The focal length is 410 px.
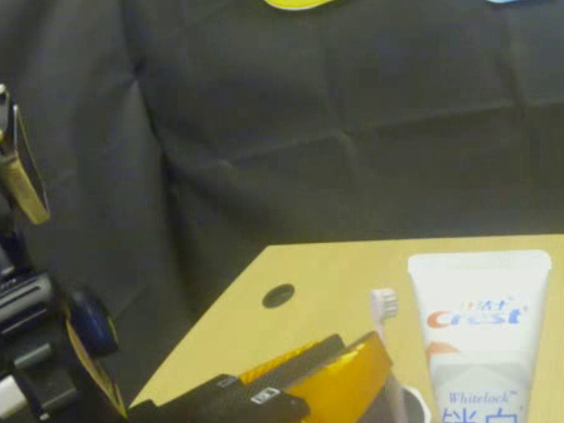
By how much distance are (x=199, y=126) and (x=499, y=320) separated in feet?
3.003

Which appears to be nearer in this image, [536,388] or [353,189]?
[536,388]

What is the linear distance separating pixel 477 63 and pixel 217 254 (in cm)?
82.5

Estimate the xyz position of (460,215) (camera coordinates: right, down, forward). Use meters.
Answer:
(0.294, 0.005, 0.624)

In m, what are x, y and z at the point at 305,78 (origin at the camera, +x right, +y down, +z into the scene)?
(0.020, -0.268, 0.707)

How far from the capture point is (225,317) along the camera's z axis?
628 mm

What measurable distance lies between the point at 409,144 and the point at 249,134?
13.90 inches

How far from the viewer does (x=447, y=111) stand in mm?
565

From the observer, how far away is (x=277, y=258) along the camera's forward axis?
75.2 cm

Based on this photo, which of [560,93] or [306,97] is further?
[306,97]

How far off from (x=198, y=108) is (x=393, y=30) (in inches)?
19.35

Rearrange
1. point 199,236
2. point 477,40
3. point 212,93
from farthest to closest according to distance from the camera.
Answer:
1. point 199,236
2. point 212,93
3. point 477,40

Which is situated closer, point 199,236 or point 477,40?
point 477,40

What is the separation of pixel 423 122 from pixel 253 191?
1.403ft

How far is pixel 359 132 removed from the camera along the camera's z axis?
0.684 metres

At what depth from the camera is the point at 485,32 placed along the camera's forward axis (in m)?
0.474

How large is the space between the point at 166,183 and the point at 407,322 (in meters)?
0.807

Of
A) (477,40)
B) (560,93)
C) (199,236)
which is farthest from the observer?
(199,236)

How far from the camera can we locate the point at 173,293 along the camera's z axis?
102.7 cm

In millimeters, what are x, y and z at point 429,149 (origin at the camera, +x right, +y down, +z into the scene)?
(228, -116, 611)

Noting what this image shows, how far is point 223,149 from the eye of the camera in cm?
90.5

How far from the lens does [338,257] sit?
2.155 feet

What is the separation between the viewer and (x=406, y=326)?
423 mm
